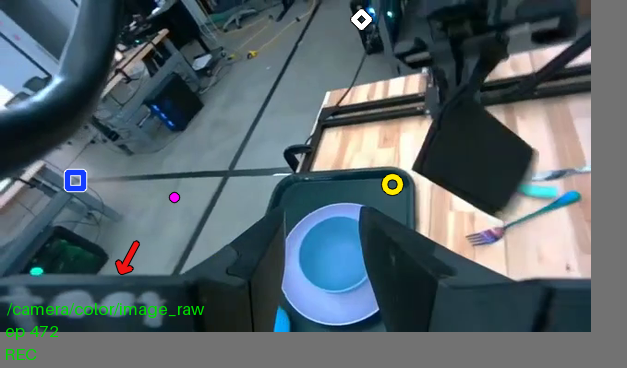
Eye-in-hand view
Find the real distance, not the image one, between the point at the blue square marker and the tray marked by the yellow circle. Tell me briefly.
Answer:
Somewhere around 4.32 m.
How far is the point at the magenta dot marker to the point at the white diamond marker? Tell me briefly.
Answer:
I get 2.16 m.
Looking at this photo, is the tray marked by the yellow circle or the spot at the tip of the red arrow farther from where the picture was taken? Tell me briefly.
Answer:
My answer is the spot at the tip of the red arrow.
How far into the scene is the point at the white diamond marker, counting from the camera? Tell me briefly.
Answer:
2.45 m.
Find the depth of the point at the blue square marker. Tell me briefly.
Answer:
About 3.75 m.
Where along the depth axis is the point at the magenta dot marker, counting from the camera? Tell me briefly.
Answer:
2.54 m.
